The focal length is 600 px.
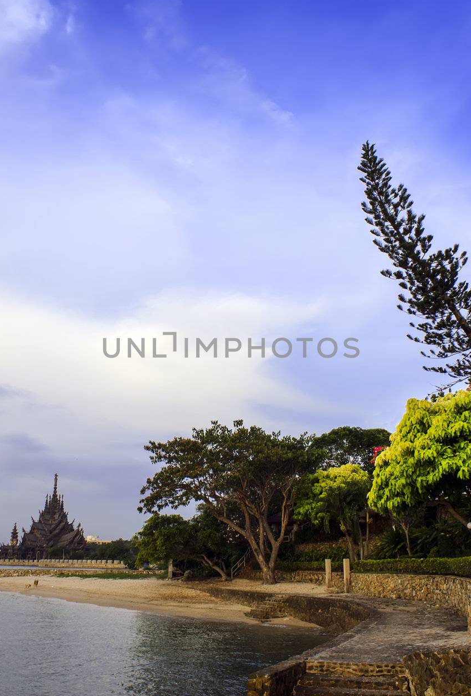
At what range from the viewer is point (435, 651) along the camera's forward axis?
8.27m

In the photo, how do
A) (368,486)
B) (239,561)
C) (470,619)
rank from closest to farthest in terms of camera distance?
(470,619) → (368,486) → (239,561)

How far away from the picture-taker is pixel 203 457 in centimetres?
3001

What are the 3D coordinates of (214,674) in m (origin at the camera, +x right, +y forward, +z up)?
(-0.46, 13.32, -7.25)

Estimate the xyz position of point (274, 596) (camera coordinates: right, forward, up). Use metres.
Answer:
(1.67, 25.69, -10.65)

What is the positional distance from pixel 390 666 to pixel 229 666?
5.97 m

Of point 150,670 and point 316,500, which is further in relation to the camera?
point 316,500

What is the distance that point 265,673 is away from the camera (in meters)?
8.82

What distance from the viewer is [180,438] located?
3079 cm

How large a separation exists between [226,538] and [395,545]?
44.2 feet

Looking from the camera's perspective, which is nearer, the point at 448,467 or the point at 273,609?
the point at 448,467

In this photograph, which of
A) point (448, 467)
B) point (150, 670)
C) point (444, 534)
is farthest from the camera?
point (444, 534)

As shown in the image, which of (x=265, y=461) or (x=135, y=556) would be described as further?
(x=135, y=556)

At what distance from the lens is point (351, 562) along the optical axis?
88.1ft

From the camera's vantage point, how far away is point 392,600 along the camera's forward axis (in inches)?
785

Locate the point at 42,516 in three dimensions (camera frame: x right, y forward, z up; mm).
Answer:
(-25419, 78758, -22230)

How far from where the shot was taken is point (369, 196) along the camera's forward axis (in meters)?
12.5

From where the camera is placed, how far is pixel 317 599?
21356 millimetres

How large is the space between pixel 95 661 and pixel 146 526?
19469 mm

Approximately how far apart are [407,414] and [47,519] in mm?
68341

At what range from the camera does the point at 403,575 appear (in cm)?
2110

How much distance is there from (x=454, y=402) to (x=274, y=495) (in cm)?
1716

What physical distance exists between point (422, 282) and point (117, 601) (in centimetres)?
2667
